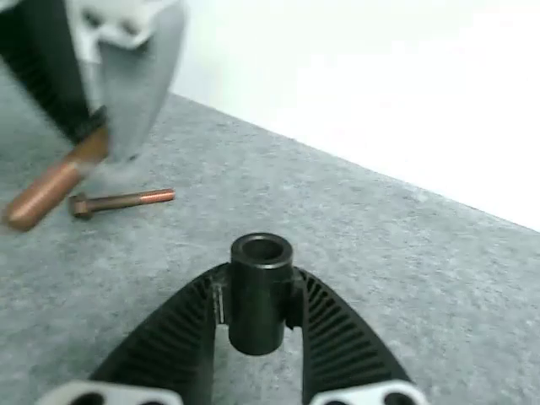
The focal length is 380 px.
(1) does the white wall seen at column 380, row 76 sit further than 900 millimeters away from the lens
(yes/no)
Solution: No.
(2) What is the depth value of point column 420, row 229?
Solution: 347 millimeters.
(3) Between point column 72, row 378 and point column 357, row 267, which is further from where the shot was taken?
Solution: Point column 357, row 267.
